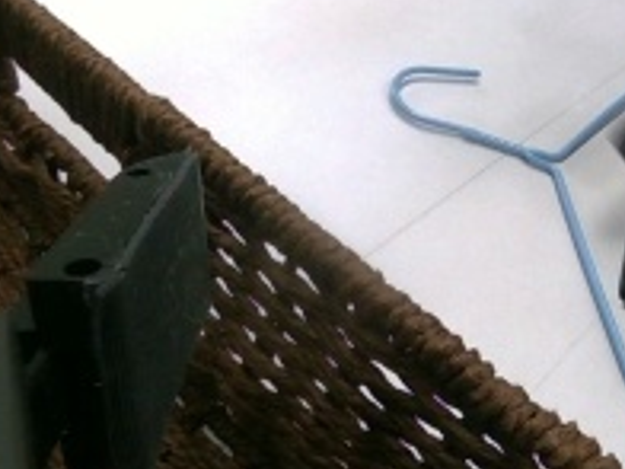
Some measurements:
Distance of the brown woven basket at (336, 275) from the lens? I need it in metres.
I'd estimate 0.151 m.
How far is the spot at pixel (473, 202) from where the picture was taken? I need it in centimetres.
About 33.3 cm.
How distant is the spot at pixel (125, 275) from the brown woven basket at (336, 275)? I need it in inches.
My estimate is 3.0 in.
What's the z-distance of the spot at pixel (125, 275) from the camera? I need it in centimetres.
8.0 cm or so.
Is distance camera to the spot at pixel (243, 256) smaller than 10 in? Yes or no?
yes
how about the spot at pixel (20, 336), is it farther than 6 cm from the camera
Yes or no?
yes
